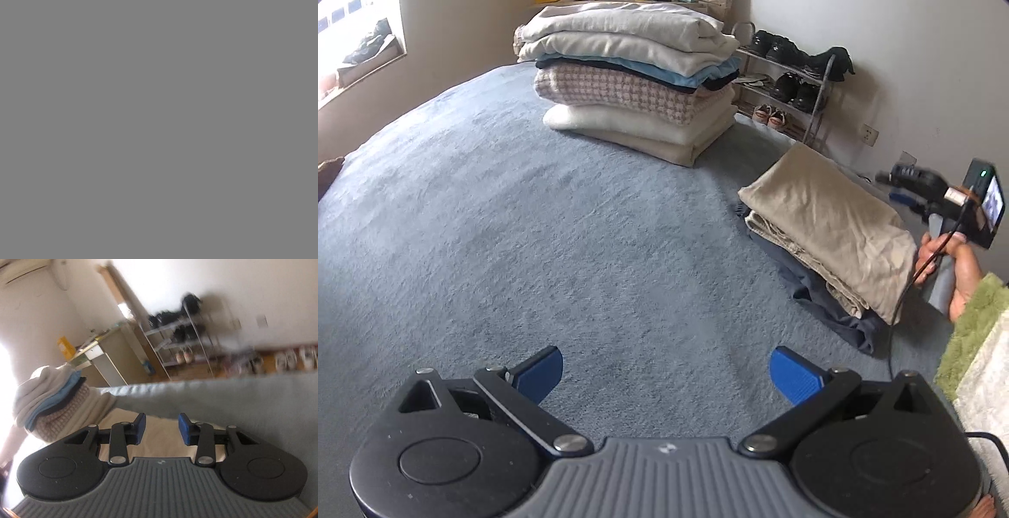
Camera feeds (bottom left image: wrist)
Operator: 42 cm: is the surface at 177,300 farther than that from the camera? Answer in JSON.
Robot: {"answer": true}
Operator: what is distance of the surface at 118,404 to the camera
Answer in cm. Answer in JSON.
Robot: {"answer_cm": 36.3}
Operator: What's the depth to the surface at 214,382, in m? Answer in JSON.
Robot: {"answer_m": 0.264}
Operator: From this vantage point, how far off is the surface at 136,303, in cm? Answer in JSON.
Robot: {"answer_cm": 119.9}
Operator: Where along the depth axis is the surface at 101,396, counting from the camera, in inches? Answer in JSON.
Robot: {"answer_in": 15.4}
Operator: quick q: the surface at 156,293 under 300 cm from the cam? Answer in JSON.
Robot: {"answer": true}
